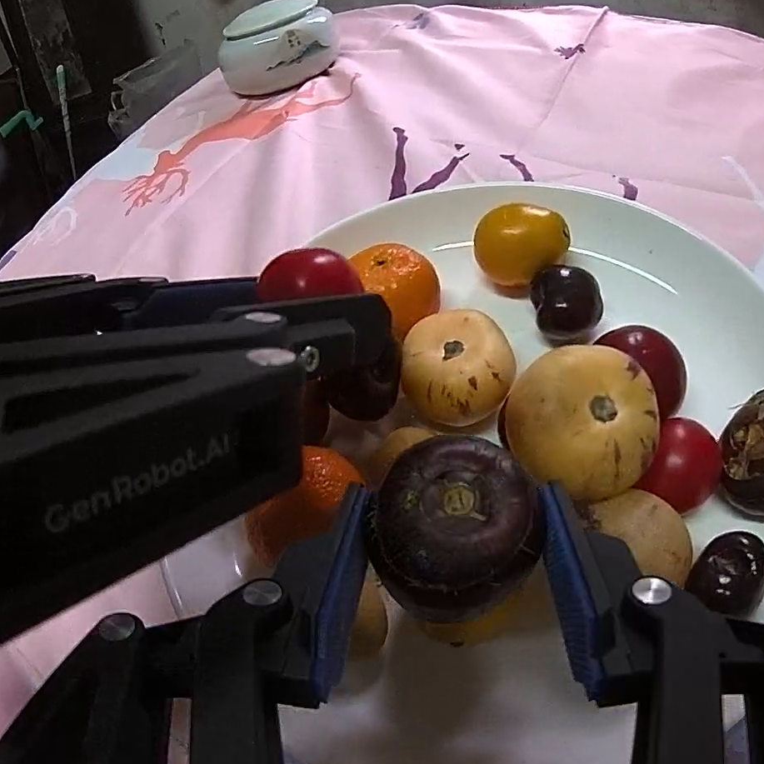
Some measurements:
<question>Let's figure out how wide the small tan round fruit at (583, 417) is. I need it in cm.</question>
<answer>about 4.4 cm</answer>
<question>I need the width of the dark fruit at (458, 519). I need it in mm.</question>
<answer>about 39 mm</answer>
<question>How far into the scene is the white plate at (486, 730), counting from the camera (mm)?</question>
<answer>about 130 mm</answer>
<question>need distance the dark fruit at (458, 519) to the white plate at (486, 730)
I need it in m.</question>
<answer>about 0.085 m</answer>
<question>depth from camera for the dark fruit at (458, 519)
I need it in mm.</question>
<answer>about 104 mm</answer>
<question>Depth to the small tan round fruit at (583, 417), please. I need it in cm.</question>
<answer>about 13.7 cm</answer>
